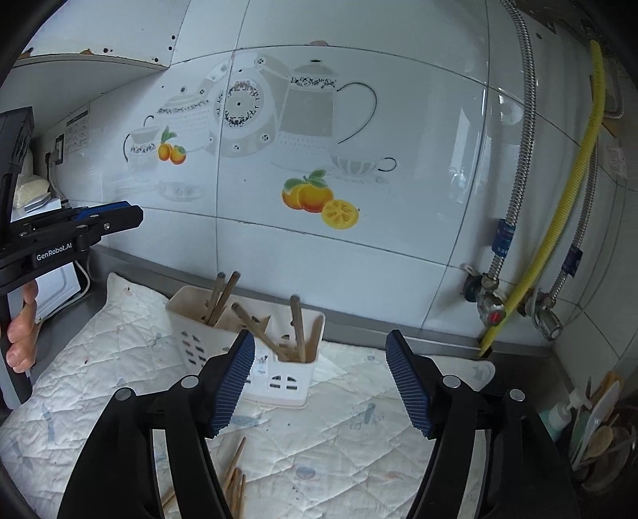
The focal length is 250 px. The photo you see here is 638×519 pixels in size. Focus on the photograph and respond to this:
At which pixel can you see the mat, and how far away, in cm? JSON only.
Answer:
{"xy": [359, 439], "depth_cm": 28.2}

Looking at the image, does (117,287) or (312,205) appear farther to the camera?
(117,287)

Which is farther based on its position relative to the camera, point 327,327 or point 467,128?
point 327,327

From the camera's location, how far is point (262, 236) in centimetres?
33.2

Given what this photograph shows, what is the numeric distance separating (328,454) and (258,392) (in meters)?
0.130

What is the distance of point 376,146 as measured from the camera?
25.2cm

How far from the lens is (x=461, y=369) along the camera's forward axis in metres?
0.320

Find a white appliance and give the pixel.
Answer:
(52, 288)

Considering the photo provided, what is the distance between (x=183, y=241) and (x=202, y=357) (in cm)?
19.4

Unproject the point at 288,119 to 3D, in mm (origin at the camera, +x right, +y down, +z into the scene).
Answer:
(-37, -183, 255)

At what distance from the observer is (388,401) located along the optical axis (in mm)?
344

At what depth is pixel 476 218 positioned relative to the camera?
26.1 cm

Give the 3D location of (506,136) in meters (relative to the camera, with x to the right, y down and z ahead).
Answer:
(0.235, -0.169, 0.204)

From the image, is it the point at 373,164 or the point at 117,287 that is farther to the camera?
the point at 117,287

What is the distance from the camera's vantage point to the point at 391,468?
23.9 cm

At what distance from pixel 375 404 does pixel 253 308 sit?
237 millimetres

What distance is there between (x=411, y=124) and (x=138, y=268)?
511 mm

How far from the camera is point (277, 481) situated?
0.699ft

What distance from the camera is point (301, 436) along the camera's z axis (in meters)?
0.278
